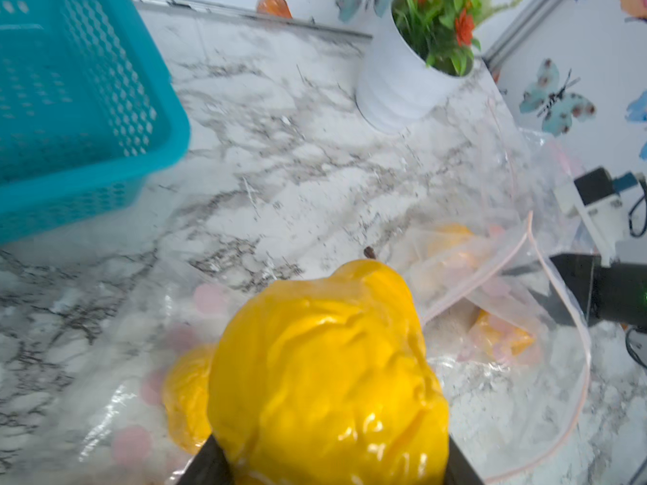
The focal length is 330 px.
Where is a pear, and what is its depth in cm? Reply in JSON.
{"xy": [325, 389], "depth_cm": 6.9}
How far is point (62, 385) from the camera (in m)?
0.24
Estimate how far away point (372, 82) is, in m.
0.41
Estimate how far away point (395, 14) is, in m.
0.36
